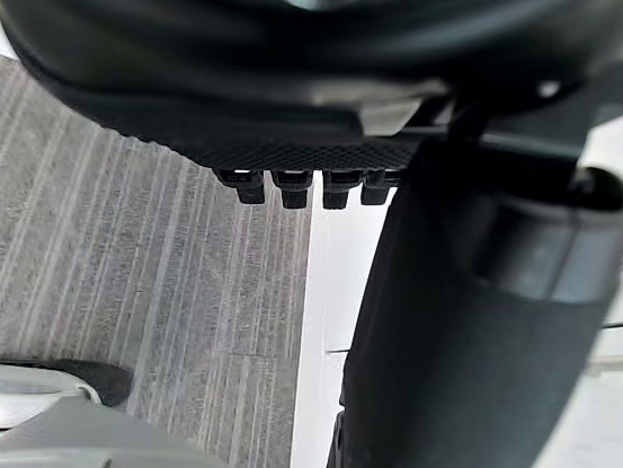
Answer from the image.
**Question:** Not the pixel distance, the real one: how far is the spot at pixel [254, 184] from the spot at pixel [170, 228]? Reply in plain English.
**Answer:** The distance is about 532 mm.

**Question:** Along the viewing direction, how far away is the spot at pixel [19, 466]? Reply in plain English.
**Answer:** Around 194 mm.

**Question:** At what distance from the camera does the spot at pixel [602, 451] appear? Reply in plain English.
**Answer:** I'd say 215 mm.

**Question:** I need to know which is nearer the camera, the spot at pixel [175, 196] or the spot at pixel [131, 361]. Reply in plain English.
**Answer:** The spot at pixel [131, 361] is closer.

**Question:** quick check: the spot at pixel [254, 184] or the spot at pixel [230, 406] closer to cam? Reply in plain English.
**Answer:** Going with the spot at pixel [254, 184].

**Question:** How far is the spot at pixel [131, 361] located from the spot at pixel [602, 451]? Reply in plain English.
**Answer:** Around 570 mm, point to point.

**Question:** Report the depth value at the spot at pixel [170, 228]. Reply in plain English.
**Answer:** Looks like 607 mm.

